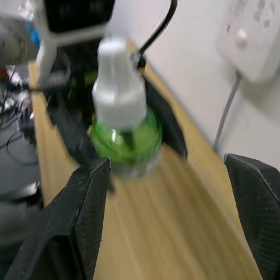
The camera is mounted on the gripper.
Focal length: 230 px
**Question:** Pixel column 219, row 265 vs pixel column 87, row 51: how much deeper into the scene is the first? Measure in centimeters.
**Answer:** 12.1 centimeters

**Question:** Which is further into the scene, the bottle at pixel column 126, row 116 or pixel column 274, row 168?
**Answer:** The bottle at pixel column 126, row 116

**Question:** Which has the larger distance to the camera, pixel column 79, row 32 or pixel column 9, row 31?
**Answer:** Pixel column 9, row 31

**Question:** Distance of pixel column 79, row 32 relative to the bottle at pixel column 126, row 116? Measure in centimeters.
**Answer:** 8.1 centimeters

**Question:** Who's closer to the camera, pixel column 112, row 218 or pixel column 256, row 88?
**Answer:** Pixel column 256, row 88

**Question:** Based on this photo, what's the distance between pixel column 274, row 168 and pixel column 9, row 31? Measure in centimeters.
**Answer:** 23.1 centimeters

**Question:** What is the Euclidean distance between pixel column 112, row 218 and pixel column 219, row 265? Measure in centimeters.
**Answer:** 15.4 centimeters

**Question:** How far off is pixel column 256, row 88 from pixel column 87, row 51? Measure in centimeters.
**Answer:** 21.7 centimeters

